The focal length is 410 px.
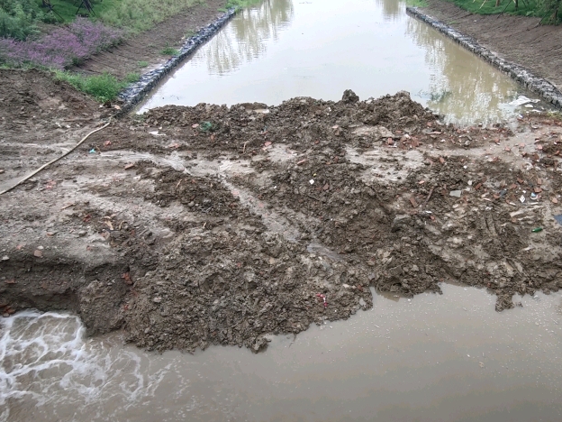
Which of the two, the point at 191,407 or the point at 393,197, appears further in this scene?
the point at 393,197

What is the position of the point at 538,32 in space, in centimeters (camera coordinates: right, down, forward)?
(1082, -755, 1589)

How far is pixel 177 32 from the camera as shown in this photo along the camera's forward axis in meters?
20.4

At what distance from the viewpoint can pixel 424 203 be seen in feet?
22.4

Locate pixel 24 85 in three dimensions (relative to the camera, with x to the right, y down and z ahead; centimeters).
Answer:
(-634, -318, 1163)

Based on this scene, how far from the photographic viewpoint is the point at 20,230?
685cm

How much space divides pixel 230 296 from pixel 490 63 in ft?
46.3

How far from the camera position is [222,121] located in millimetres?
10221

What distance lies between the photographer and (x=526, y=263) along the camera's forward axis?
5.82 m

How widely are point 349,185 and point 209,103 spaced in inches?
281

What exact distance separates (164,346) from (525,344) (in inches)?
181

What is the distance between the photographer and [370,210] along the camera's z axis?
6734 millimetres

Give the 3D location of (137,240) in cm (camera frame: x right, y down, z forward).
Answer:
(-208, 44, 658)

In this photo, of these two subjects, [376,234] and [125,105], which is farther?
[125,105]

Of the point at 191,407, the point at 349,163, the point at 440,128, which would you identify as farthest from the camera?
the point at 440,128

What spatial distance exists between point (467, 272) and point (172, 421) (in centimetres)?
433

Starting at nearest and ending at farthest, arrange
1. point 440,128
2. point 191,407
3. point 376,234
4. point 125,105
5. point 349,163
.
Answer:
1. point 191,407
2. point 376,234
3. point 349,163
4. point 440,128
5. point 125,105

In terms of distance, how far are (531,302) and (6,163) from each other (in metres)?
9.66

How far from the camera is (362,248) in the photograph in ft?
20.9

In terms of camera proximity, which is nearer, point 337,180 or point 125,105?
point 337,180

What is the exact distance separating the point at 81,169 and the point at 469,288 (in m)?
7.40

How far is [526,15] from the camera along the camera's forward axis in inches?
694

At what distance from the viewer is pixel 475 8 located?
69.2 feet
